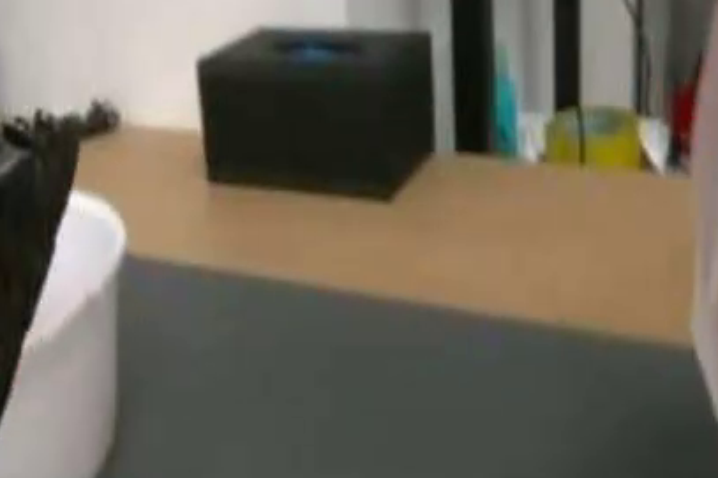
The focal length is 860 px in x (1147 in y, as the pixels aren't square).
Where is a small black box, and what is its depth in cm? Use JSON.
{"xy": [309, 110], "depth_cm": 79.5}
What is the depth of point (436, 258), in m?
0.678
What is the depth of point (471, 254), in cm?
67.8
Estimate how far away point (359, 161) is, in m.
0.788
